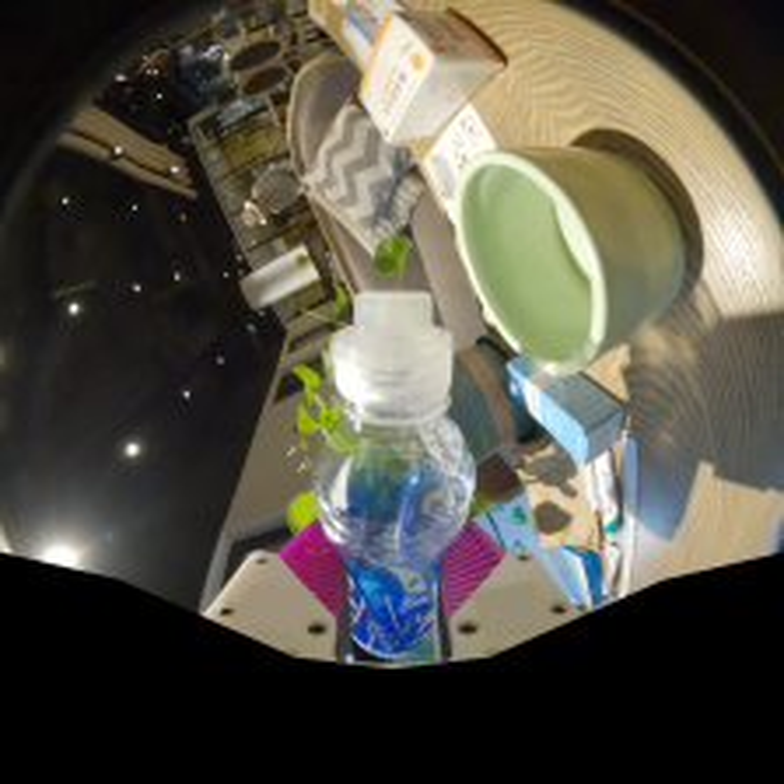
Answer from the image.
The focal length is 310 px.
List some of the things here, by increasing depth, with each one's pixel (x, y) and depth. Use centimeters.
light green bowl: [568, 253], 15.0 cm
blue box: [579, 414], 18.6 cm
white card: [463, 138], 18.8 cm
blue box: [582, 568], 26.4 cm
gray zigzag pillow: [355, 176], 82.9 cm

